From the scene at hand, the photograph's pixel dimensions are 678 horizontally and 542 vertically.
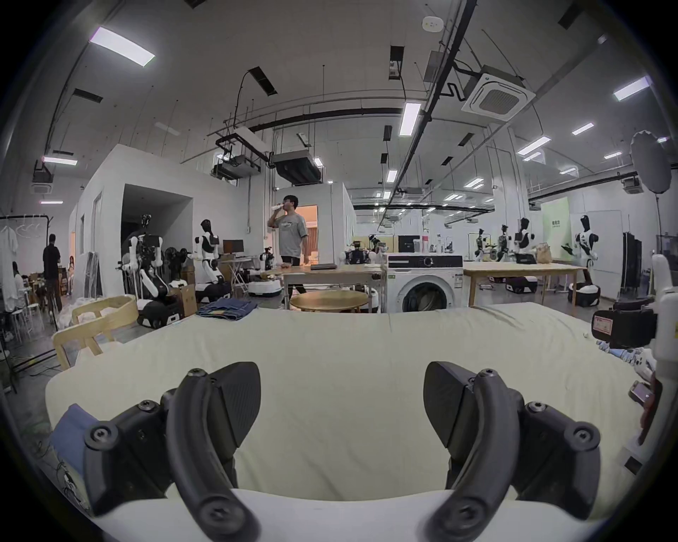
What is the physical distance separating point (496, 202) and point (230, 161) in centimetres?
837.4

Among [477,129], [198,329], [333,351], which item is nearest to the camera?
[333,351]

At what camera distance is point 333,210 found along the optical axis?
629.6 cm

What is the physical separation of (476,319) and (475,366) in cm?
42.1

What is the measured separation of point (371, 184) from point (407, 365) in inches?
364.68

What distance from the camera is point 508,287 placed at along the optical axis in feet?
10.829

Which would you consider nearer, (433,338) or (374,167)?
(433,338)

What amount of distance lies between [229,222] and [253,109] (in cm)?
335.5

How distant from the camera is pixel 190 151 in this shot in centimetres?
461.8

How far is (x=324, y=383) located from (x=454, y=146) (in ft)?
31.375

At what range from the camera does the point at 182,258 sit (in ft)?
11.140

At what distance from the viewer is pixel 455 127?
5151 millimetres

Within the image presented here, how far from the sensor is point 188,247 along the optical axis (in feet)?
13.073

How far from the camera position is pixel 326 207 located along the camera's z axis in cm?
629.0

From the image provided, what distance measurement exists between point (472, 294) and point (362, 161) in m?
8.716

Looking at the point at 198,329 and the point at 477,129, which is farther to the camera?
the point at 477,129

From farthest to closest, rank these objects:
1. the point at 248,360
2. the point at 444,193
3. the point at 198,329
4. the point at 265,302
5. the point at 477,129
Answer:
the point at 444,193
the point at 477,129
the point at 265,302
the point at 198,329
the point at 248,360

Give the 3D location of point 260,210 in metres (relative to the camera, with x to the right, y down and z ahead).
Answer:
(-2.449, -1.907, 5.798)

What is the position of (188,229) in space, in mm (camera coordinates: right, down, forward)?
(-3647, -1018, 3931)

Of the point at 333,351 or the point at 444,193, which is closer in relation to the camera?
the point at 333,351

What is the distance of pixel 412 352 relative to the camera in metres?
0.563

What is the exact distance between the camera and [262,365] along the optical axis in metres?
0.495

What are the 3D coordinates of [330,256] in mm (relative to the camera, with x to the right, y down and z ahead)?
(-287, -499, 6440)
